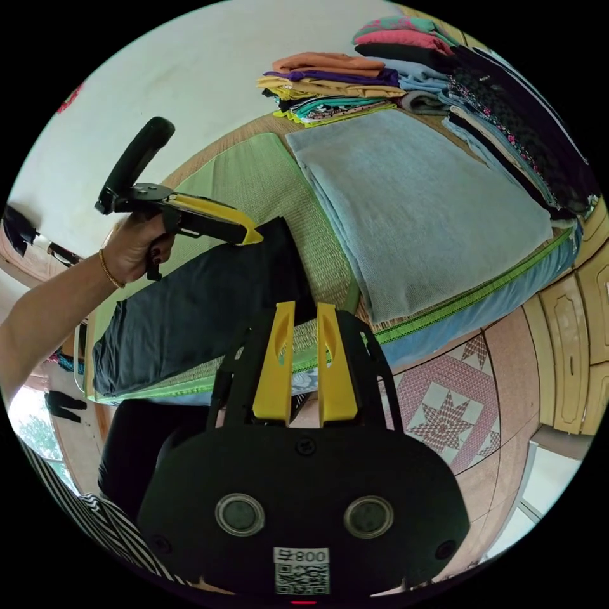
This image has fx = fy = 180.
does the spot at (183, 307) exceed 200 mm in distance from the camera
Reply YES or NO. YES
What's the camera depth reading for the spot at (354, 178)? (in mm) About 263 mm.
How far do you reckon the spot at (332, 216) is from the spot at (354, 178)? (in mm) Roughly 86 mm in a straight line.
